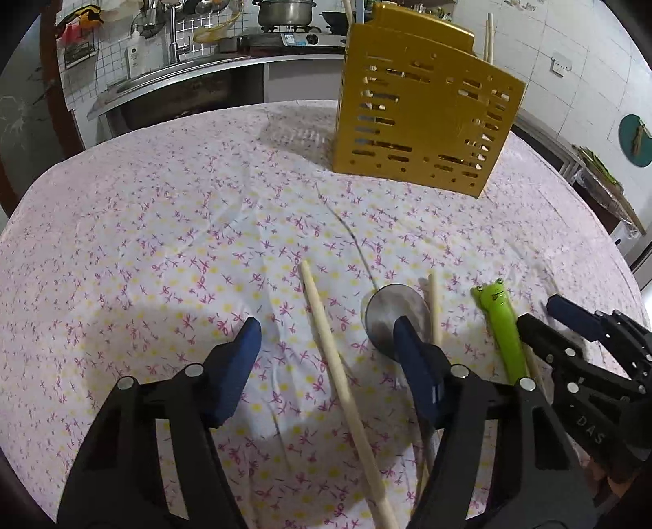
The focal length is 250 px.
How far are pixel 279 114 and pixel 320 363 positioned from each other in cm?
29.1

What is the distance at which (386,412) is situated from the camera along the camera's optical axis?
9.9 cm

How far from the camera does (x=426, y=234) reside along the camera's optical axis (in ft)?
0.561

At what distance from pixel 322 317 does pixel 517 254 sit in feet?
0.584

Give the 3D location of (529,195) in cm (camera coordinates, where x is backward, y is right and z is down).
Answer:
(-24.2, 26.7, -8.4)

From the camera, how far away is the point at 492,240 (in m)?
0.179

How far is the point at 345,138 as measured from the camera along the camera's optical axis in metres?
0.186

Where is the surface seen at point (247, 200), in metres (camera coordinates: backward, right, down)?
(-0.175, -0.057, -0.043)

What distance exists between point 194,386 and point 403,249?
14.2 cm

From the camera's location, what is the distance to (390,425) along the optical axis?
0.313 ft

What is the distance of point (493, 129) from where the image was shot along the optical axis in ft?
0.524

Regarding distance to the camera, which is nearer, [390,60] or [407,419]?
[407,419]

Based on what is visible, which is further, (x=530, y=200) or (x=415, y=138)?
(x=530, y=200)

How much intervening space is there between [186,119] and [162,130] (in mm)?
40

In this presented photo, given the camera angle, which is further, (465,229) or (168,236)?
(465,229)

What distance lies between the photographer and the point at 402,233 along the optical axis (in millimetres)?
170

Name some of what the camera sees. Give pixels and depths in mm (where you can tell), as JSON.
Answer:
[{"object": "steel pot", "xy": [284, 11]}, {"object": "floral tablecloth", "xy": [170, 211], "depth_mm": 162}]

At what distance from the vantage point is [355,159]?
0.660 ft
